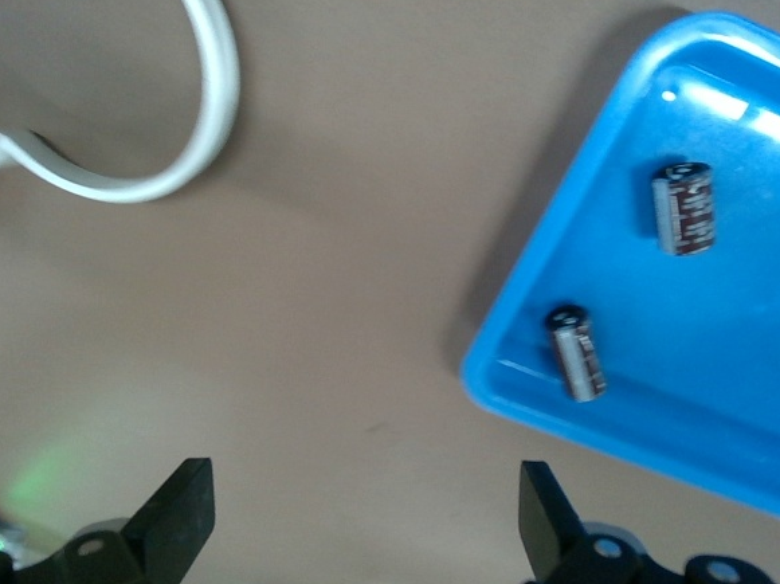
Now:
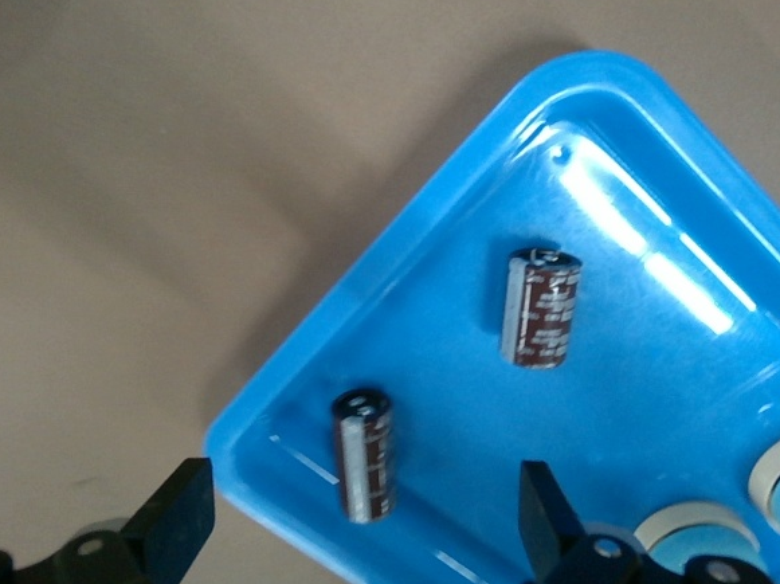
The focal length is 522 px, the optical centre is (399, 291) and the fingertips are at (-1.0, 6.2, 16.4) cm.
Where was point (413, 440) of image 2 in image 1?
[608, 333]
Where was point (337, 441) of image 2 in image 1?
[554, 346]
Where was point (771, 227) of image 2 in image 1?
out of view
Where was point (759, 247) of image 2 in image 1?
out of view
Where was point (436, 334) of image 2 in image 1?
[608, 251]
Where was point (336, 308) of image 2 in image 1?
[533, 254]
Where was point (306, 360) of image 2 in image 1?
[520, 297]
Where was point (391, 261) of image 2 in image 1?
[565, 210]
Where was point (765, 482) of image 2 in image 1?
out of view
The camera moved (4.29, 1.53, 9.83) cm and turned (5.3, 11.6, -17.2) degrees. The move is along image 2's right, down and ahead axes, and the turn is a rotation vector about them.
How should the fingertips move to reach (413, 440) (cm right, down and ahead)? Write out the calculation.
Same point in image 1: (608, 333)
Lens distortion: small
Without the rotation = (608, 333) rotated by (-5.3, -11.6, 17.2) degrees = (469, 421)
Disparity in x = 469 - 413 = 56 px
Pixels from centre = 469 - 399 = 70 px
Depth = (focal length × move right - pixels from centre × move ahead) / disparity = (522 × 4.29 - 70 × 9.83) / 56 = (2239.38 - 688.1) / 56 = 1551.28 / 56 = 27.7 cm
Right of the camera = (x - centre x) × depth / focal length = (413 - 399) × 27.7 / 522 = 0.7 cm
Down from the camera = (y - centre y) × depth / focal length = (440 - 291) × 27.7 / 522 = 7.9 cm
From the fingertips = (right, down, depth) - fingertips = (0.7, 7.9, 27.7) - (-1.0, 6.2, 16.4) = (1.7, 1.7, 11.3) cm
Is that point where the fingertips would close? no
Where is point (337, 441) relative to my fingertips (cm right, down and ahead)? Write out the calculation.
Same point in image 1: (554, 346)
Lens distortion: small
Without the rotation = (554, 346) rotated by (-5.3, -11.6, 17.2) degrees = (418, 419)
Disparity in x = 418 - 337 = 81 px
Pixels from centre = 418 - 399 = 19 px
Depth = (focal length × move right - pixels from centre × move ahead) / disparity = (522 × 4.29 - 19 × 9.83) / 81 = (2239.38 - 186.77) / 81 = 2052.61 / 81 = 25.3 cm
Right of the camera = (x - centre x) × depth / focal length = (337 - 399) × 25.3 / 522 = -3.0 cm
Down from the camera = (y - centre y) × depth / focal length = (441 - 291) × 25.3 / 522 = 7.3 cm
From the fingertips = (right, down, depth) - fingertips = (-3.0, 7.3, 25.3) - (-1.0, 6.2, 16.4) = (-2.0, 1.1, 8.9) cm
Is that point where the fingertips would close? no
